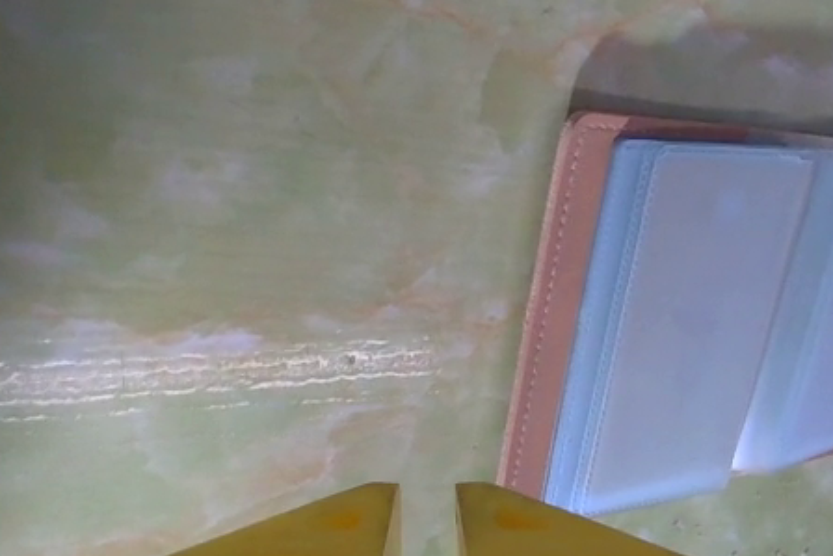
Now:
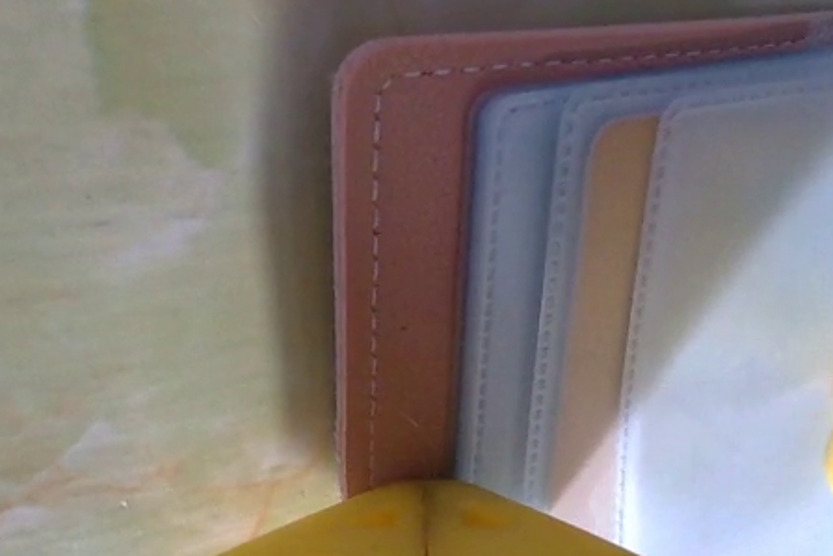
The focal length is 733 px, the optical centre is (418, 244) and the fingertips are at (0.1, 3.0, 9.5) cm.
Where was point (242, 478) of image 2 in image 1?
[476, 319]
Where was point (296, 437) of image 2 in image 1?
[505, 303]
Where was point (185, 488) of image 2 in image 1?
[453, 317]
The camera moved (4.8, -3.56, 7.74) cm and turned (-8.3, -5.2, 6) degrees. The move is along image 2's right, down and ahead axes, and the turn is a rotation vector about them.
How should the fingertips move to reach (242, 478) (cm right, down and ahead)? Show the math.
Same point in image 1: (476, 319)
Lens distortion: small
Without the rotation = (476, 319) rotated by (8.3, 5.2, -6) degrees = (545, 203)
Parallax in x = 545 - 242 = 303 px
Pixels from centre = 545 - 418 = 127 px
Depth = (focal length * move right - pixels from centre * move ahead) / parallax = (733 * 4.8 - 127 * 7.74) / 303 = (3518.4 - 982.98) / 303 = 2535.42 / 303 = 8.4 cm
Right of the camera = (x - centre x) * depth / focal length = (242 - 418) * 8.4 / 733 = -2.0 cm
Down from the camera = (y - centre y) * depth / focal length = (478 - 244) * 8.4 / 733 = 2.7 cm
From the fingertips = (right, down, depth) - fingertips = (-2.0, 2.7, 8.4) - (0.1, 3.0, 9.5) = (-2.1, -0.3, -1.1) cm
Between the fingers? maybe
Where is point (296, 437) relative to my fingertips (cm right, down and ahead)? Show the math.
Same point in image 1: (505, 303)
Lens distortion: small
Without the rotation = (505, 303) rotated by (8.3, 5.2, -6) degrees = (574, 184)
Parallax in x = 574 - 296 = 278 px
Pixels from centre = 574 - 418 = 156 px
Depth = (focal length * move right - pixels from centre * move ahead) / parallax = (733 * 4.8 - 156 * 7.74) / 278 = (3518.4 - 1207.44) / 278 = 2310.96 / 278 = 8.3 cm
Right of the camera = (x - centre x) * depth / focal length = (296 - 418) * 8.3 / 733 = -1.4 cm
Down from the camera = (y - centre y) * depth / focal length = (437 - 244) * 8.3 / 733 = 2.2 cm
From the fingertips = (right, down, depth) - fingertips = (-1.4, 2.2, 8.3) - (0.1, 3.0, 9.5) = (-1.5, -0.8, -1.2) cm
Between the fingers? maybe
